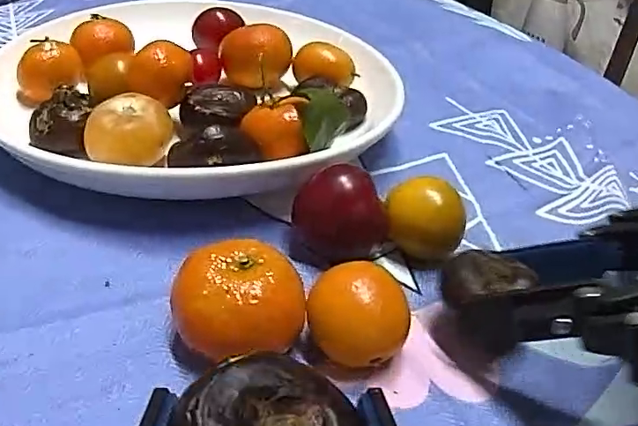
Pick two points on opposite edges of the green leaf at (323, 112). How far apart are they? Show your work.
Real size ≈ 2.7 cm
Opposite edges: (318, 87), (331, 143)
Size in pixels = sqrt((331 - 318)^2 + (143 - 87)^2) = 57 px
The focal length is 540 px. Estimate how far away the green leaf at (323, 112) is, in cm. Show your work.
Distance from the camera = focal length * real size / size in pixels = 540 * 2.7 / 57 = 25.6 cm
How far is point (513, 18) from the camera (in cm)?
154.4
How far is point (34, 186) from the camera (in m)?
0.251
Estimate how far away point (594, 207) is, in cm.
28.4
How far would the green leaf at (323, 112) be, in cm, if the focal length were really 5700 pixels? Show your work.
Distance from the camera = focal length * real size / size in pixels = 5700 * 2.7 / 57 = 270.0 cm
